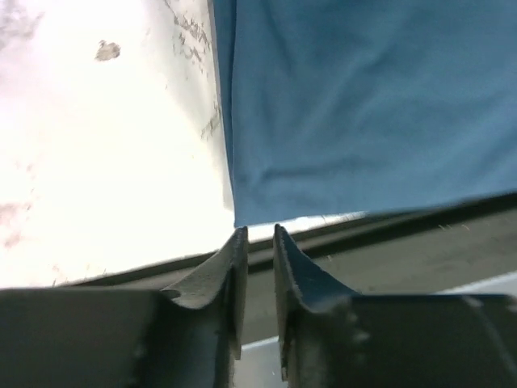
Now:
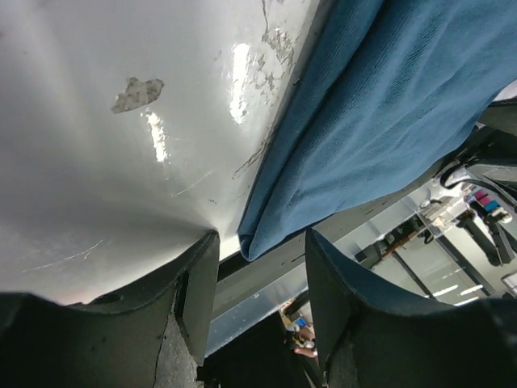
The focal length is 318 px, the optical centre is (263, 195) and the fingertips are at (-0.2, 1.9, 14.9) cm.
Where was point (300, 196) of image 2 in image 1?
[272, 175]
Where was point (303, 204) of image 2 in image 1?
[282, 186]
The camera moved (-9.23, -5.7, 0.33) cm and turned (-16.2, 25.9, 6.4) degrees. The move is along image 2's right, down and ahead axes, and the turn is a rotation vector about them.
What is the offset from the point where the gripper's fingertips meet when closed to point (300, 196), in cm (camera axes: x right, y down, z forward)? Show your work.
Same point in image 1: (272, 175)
Lens distortion: small
Without the rotation = (272, 175) rotated by (16.2, -25.9, -6.4) degrees = (106, 80)
Disparity in x = 106 − 300 = -194 px
Pixels from centre = 106 − 263 = -157 px
Depth = (focal length × move right − pixels from centre × move ahead) / disparity = (318 × (-9.23) − (-157) × 0.33) / (-194) = (-2935.14 − (-51.81)) / (-194) = -2883.33 / (-194) = 14.9 cm
Right of the camera = (x − centre x) × depth / focal length = (300 − 263) × 14.9 / 318 = 1.7 cm
Down from the camera = (y − centre y) × depth / focal length = (196 − 195) × 14.9 / 318 = 0.0 cm
Offset = (right, down, depth) − fingertips = (1.7, 0.0, 14.9) − (-0.2, 1.9, 14.9) = (1.9, -1.9, 0.0) cm
Would closing now pinch that exact spot? maybe
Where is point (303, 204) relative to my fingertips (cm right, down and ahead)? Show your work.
Same point in image 1: (282, 186)
Lens distortion: small
Without the rotation = (282, 186) rotated by (16.2, -25.9, -6.4) degrees = (121, 93)
Disparity in x = 121 − 303 = -182 px
Pixels from centre = 121 − 263 = -142 px
Depth = (focal length × move right − pixels from centre × move ahead) / disparity = (318 × (-9.23) − (-142) × 0.33) / (-182) = (-2935.14 − (-46.86)) / (-182) = -2888.28 / (-182) = 15.9 cm
Right of the camera = (x − centre x) × depth / focal length = (303 − 263) × 15.9 / 318 = 2.0 cm
Down from the camera = (y − centre y) × depth / focal length = (204 − 195) × 15.9 / 318 = 0.4 cm
Offset = (right, down, depth) − fingertips = (2.0, 0.4, 15.9) − (-0.2, 1.9, 14.9) = (2.2, -1.5, 1.0) cm
Would closing now pinch that exact spot? no
